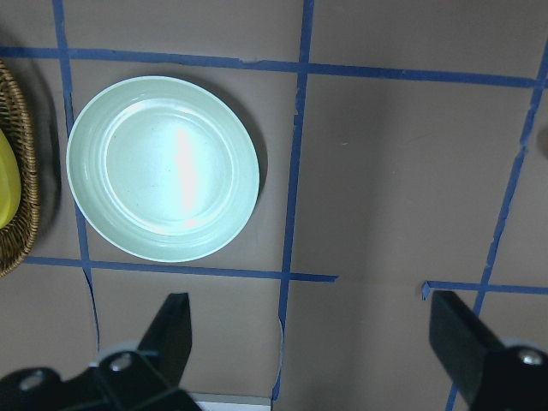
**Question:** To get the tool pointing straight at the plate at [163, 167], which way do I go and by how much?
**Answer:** Left: 5.6 inches / up: 0.9 inches.

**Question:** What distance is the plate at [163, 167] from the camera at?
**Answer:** 16.7 inches.

